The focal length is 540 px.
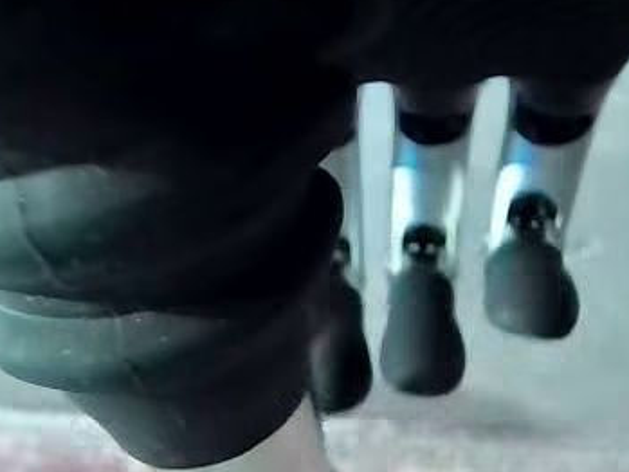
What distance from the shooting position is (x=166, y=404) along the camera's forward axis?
64 mm

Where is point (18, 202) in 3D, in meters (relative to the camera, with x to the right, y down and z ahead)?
(-0.026, -0.003, 0.051)

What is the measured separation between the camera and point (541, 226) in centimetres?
11.5

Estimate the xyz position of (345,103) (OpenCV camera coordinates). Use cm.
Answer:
(0.3, -1.4, 5.9)

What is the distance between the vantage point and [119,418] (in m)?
0.065

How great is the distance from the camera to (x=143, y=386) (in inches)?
2.41

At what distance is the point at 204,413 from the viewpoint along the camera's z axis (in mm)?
65

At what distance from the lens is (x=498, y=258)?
0.115m

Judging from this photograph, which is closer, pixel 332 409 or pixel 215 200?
pixel 215 200

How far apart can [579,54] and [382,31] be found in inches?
1.28

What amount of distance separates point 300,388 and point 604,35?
0.064 metres

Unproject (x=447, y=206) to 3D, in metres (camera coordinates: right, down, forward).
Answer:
(0.030, -0.007, 0.122)

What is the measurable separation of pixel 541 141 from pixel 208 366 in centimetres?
8.1

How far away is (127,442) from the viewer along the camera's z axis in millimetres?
69

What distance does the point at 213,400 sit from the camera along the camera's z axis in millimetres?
65

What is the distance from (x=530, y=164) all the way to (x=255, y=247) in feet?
0.248

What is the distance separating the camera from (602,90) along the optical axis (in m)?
0.095

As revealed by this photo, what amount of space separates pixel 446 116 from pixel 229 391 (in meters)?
0.073

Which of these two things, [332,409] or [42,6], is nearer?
[42,6]
